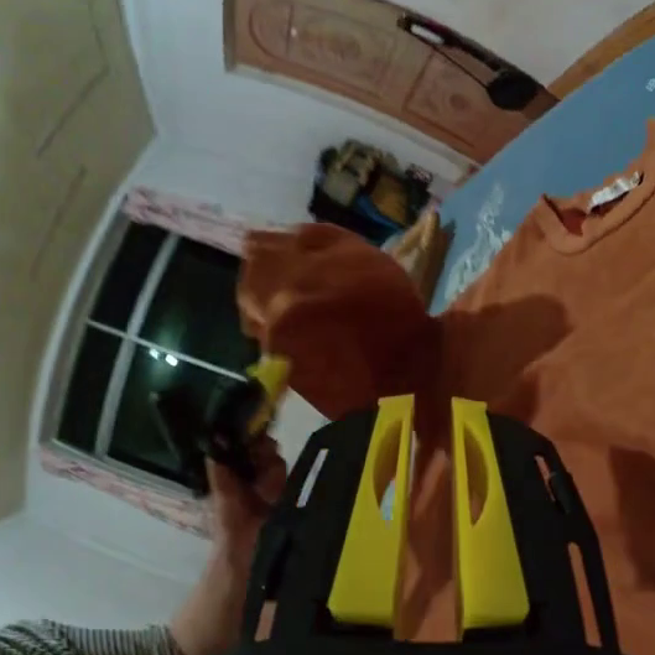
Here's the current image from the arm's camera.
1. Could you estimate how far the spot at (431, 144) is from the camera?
317.7 cm
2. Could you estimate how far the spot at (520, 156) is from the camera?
69.6 cm
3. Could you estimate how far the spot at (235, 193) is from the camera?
424.5 cm
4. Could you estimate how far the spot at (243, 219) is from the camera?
422.7 cm
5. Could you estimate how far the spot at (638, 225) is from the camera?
28.2 cm
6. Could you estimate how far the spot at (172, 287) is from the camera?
452.8 cm
